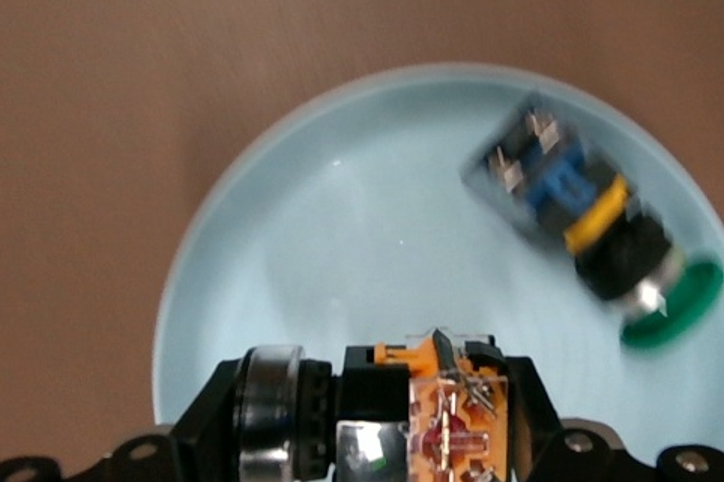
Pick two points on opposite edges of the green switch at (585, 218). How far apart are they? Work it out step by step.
Actual size ~ 7.8 cm
Edge pixels: (497, 131), (692, 323)
Apparent size = sqrt((692 - 497)**2 + (323 - 131)**2) = 274 px
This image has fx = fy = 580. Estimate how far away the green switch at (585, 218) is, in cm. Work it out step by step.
Distance = focal length * actual size / apparent size = 580 * 7.8 / 274 = 16.5 cm
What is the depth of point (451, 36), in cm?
20.5
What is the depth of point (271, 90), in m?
0.204
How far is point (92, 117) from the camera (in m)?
0.203
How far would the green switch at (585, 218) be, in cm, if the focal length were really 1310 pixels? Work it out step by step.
Distance = focal length * actual size / apparent size = 1310 * 7.8 / 274 = 37.3 cm
